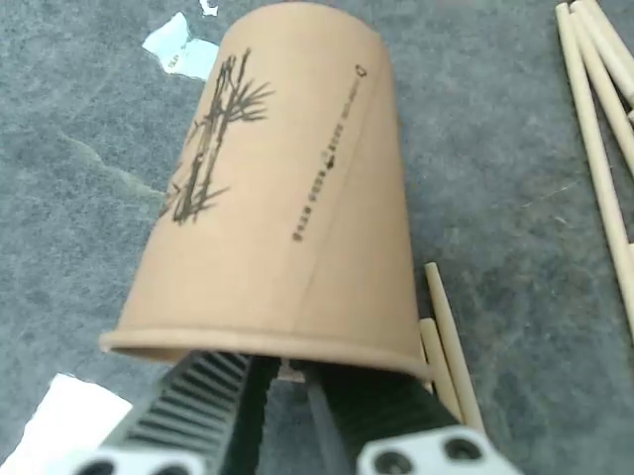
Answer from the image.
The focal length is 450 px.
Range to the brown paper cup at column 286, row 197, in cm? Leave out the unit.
9.1
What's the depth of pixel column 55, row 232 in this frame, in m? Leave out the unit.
0.175
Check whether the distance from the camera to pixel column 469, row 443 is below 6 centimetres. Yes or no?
No.
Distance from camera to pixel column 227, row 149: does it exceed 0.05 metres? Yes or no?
Yes.
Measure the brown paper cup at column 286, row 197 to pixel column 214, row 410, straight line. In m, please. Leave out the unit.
0.043
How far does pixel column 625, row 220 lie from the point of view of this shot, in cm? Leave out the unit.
17.2
